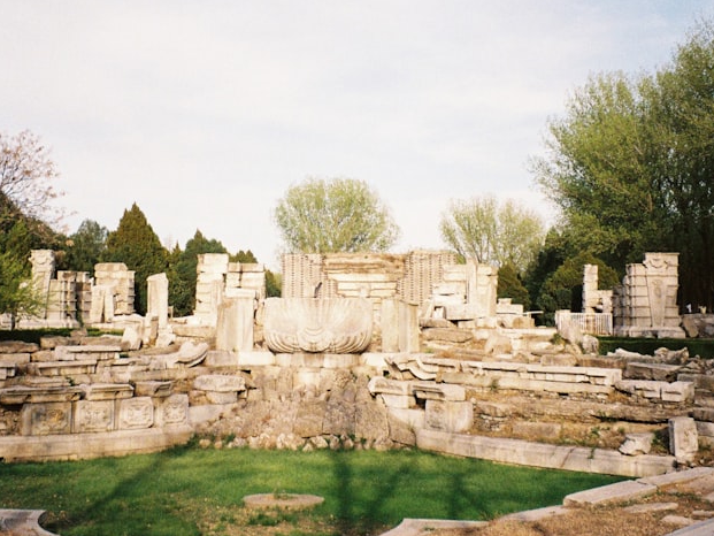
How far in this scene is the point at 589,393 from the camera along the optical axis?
9.36 meters

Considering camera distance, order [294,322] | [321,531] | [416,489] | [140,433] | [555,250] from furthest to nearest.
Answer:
[555,250] > [294,322] > [140,433] > [416,489] > [321,531]

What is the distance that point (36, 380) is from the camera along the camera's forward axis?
9.80m

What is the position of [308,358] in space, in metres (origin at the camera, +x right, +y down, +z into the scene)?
(-0.73, 1.36, 10.93)

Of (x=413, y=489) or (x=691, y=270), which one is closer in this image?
(x=413, y=489)

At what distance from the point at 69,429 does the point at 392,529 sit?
5.37 metres

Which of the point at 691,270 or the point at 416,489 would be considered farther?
the point at 691,270

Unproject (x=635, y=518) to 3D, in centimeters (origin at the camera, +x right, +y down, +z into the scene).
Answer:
(219, 197, 588)

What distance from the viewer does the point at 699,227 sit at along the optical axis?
2899cm

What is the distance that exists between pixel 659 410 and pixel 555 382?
1.25m

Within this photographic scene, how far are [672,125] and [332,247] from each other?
23994mm

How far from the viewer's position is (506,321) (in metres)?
20.2

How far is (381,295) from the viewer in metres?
21.8

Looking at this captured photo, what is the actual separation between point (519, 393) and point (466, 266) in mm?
12732

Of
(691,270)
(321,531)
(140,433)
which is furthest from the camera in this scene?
(691,270)

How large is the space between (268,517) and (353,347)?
16.0 ft

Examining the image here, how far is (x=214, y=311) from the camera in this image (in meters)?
22.0

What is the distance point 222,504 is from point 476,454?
11.1ft

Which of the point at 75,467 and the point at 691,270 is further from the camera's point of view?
the point at 691,270

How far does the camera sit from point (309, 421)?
970 cm

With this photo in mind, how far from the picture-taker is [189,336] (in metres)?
18.2

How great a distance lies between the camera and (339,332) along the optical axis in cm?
1078

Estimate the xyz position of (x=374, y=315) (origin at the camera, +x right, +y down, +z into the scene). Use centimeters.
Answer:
(29, 83, 1263)
